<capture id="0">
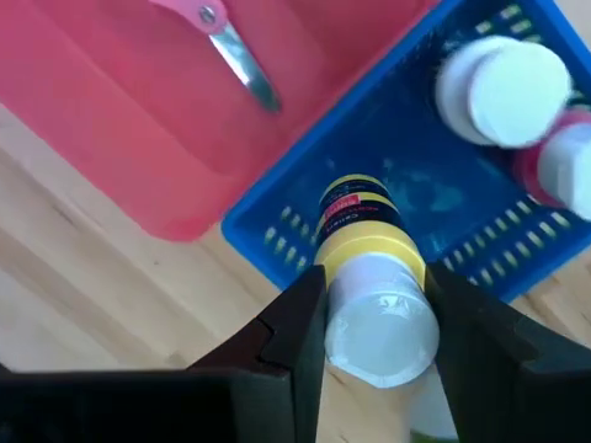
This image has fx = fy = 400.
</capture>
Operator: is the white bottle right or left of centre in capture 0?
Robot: right
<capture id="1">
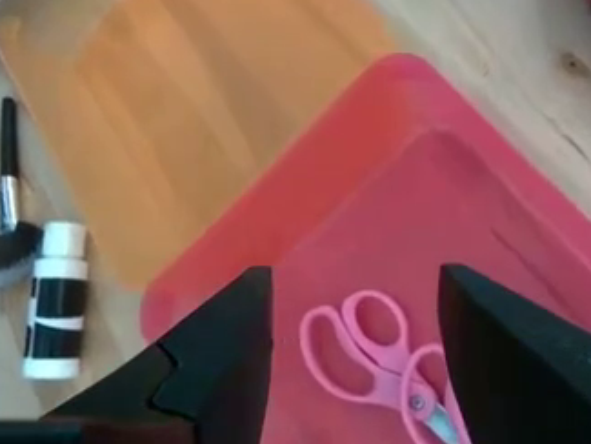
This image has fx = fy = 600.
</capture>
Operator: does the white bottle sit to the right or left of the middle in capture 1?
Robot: left
